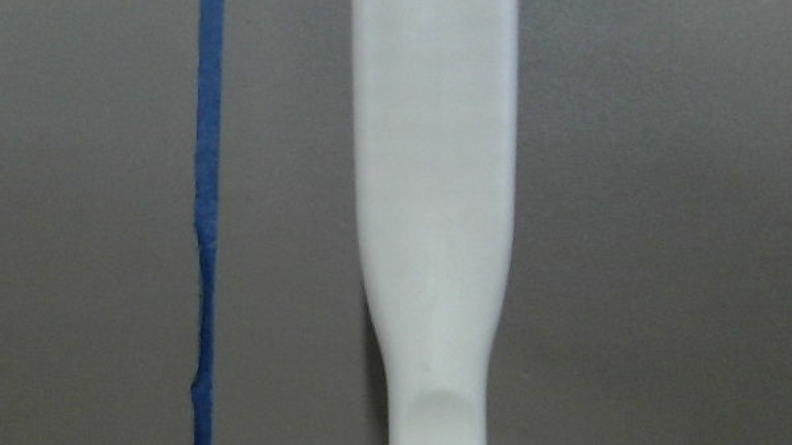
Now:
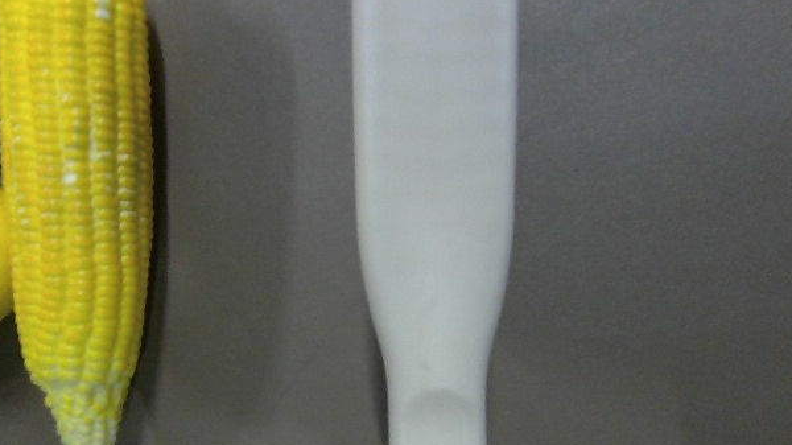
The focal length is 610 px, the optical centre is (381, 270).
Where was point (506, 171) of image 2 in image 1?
moved
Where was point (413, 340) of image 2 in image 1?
moved
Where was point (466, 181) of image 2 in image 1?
moved
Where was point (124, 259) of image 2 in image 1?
out of view
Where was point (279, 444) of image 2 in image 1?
out of view
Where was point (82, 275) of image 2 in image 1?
out of view
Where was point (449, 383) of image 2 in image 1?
moved
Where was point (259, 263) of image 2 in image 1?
out of view
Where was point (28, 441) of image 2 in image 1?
out of view
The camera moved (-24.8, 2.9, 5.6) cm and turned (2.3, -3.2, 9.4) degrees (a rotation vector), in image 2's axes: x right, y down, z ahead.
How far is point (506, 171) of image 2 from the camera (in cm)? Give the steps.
Match in image 1: it moved, so can't triangulate
Depth by eye ≈ 12.4 cm
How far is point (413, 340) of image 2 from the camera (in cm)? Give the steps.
Match in image 1: it moved, so can't triangulate
Depth by eye ≈ 12.3 cm
